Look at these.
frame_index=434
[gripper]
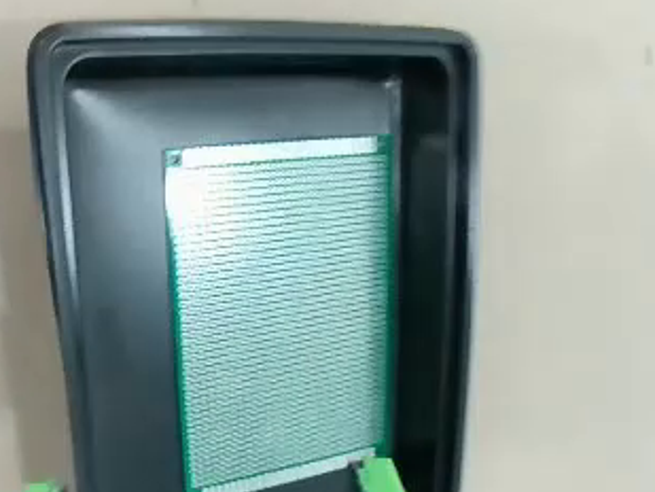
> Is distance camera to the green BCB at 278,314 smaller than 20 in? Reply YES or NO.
YES
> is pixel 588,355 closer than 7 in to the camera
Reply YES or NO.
NO
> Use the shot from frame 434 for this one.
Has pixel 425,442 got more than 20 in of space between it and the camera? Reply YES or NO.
NO
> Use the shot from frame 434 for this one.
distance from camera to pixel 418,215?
approx. 10.3 in
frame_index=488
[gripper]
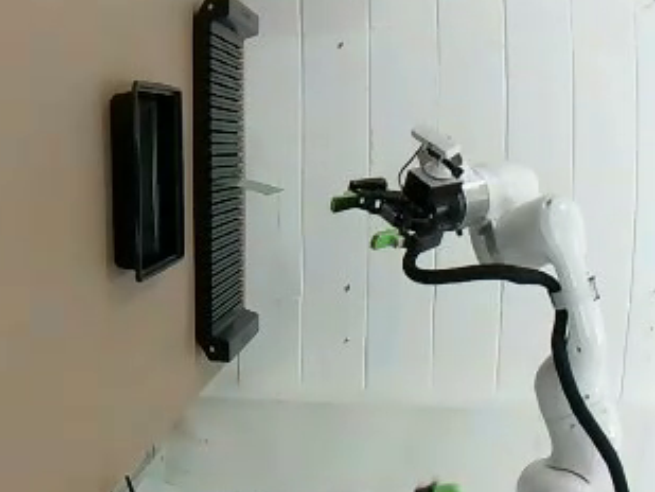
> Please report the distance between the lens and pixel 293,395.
approx. 85.6 in
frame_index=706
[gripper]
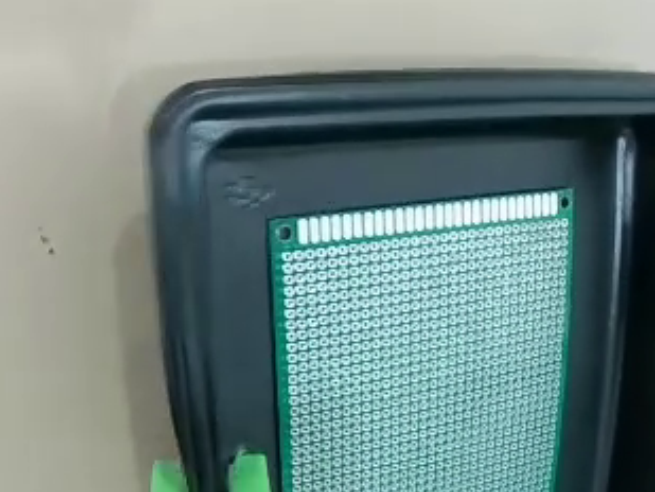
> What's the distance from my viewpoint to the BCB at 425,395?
approx. 6.9 in
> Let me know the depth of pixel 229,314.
approx. 6.0 in
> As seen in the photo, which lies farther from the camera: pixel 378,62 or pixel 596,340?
pixel 596,340
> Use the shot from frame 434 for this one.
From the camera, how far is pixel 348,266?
approx. 10.3 in
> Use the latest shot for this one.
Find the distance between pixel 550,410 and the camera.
approx. 7.6 in
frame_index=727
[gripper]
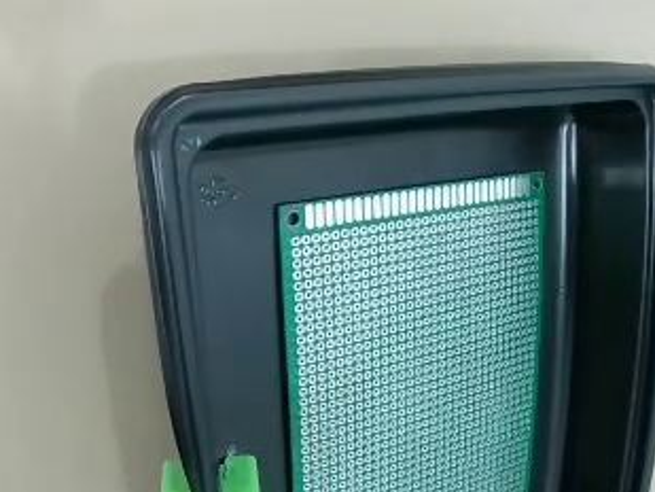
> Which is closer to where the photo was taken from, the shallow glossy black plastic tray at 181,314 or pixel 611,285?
the shallow glossy black plastic tray at 181,314
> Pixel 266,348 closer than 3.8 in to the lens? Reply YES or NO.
NO
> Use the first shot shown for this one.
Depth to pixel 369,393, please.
approx. 10.8 in
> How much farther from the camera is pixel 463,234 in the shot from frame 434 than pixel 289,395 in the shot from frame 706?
3.4 in
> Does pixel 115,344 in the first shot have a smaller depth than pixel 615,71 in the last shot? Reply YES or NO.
NO
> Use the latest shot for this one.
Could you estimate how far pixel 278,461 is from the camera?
approx. 6.5 in
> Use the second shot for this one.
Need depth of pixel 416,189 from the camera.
approx. 40.5 in
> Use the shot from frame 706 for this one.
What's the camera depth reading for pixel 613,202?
approx. 7.4 in
